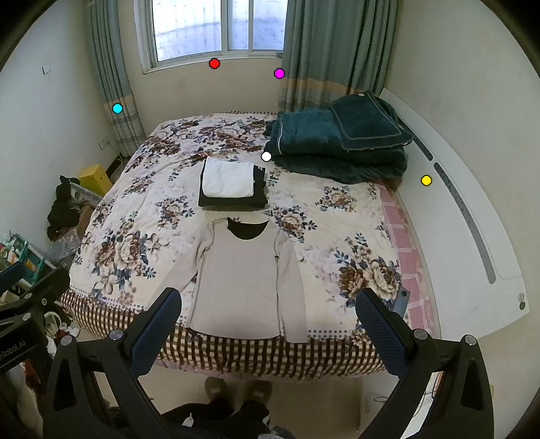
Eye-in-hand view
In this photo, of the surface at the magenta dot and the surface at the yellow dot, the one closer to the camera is the surface at the yellow dot.
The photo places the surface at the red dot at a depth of 1.25 meters.
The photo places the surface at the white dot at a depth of 1.11 meters.
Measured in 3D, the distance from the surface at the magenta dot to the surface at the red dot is 0.53 meters.
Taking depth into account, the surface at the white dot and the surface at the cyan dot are 1.61 meters apart.
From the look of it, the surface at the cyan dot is 1.34 meters from the camera.
